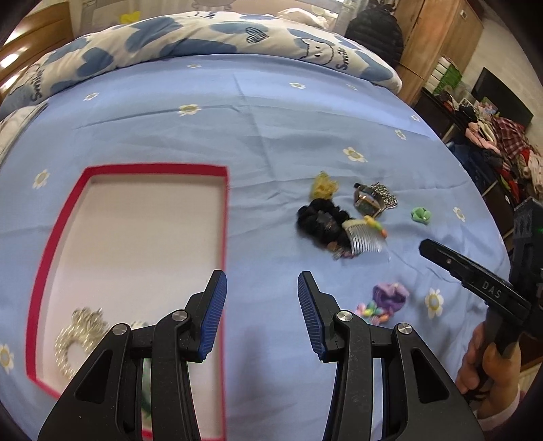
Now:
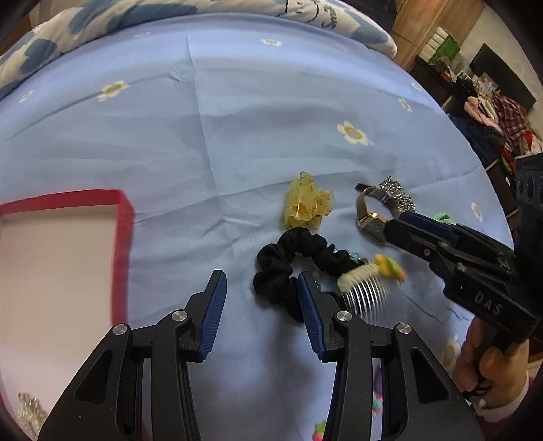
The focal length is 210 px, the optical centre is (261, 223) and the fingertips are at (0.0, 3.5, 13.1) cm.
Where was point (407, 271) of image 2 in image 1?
[387, 231]
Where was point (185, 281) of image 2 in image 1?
[260, 218]
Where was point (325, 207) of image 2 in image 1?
[334, 188]
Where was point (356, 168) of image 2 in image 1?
[355, 174]
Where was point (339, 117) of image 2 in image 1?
[345, 144]
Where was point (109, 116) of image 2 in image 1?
[191, 127]
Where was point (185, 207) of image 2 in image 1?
[257, 184]
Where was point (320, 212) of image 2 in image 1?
[331, 191]
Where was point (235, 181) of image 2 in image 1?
[284, 175]
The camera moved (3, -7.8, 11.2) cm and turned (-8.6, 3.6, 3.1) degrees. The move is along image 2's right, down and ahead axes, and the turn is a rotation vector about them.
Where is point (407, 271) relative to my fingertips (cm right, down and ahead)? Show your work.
Match in image 1: (387, 231)
Lens distortion: too large to triangulate
Depth ≈ 16.3 cm
Right of the camera ≈ 14.0 cm
Down from the camera ≈ 4.6 cm
Offset = (right, down, depth) − fingertips = (14.0, 4.6, 16.3) − (0.0, 3.5, 13.1) = (14.0, 1.1, 3.2) cm
Between the fingers? no
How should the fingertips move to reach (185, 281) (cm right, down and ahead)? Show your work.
Match in image 1: (260, 218)
Lens distortion: small
Corrected for the turn = (260, 218) rotated by (8.6, -3.6, -3.1) degrees = (246, 186)
Parallax in y = 186 − 281 = -95 px
Pixels from centre = 186 − 223 = -37 px
Depth = (focal length × move down − pixels from centre × move ahead) / parallax = (210 × (-7.8) − (-37) × 11.2) / (-95) = (-1638 − (-414.4)) / (-95) = -1223.6 / (-95) = 12.9 cm
Right of the camera ≈ -5.1 cm
Down from the camera ≈ 3.8 cm
Offset = (right, down, depth) − fingertips = (-5.1, 3.8, 12.9) − (0.0, 3.5, 13.1) = (-5.1, 0.3, -0.2) cm
Between the fingers? no
